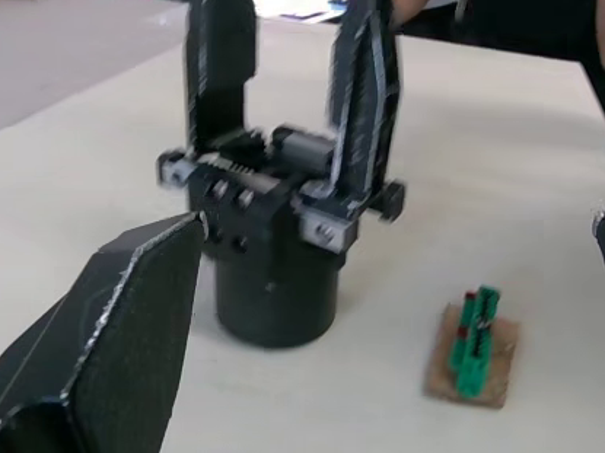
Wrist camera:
Is the spot at pixel <334, 226> less than 300 millimetres out from the lens?
(A) Yes
(B) No
=> A
How far is the spot at pixel <347, 203> from the spot at pixel <334, 226>? Use mm.
=> 8 millimetres.
How far does the spot at pixel <146, 391> lie from the point of view of this shot?
(A) 182 millimetres
(B) 118 millimetres
(C) 77 millimetres
(D) 280 millimetres
=> C
So how far away from us is the spot at pixel <220, 147> in this picture?
(A) 106 millimetres
(B) 56 millimetres
(C) 378 millimetres
(D) 200 millimetres
=> D
What is the depth value of the spot at pixel <347, 203>?
(A) 50 millimetres
(B) 322 millimetres
(C) 173 millimetres
(D) 92 millimetres
=> C
Distance of the spot at pixel <238, 73> from camera < 84 millimetres?
(A) No
(B) Yes
=> A
Please verify whether the lens is less than 300 millimetres from the spot at pixel <369, 175>.
(A) No
(B) Yes
=> B
Estimate, in the real 3D scene, the distance from the spot at pixel <369, 175> to the spot at pixel <220, 147>.
(A) 58 millimetres
(B) 110 millimetres
=> A
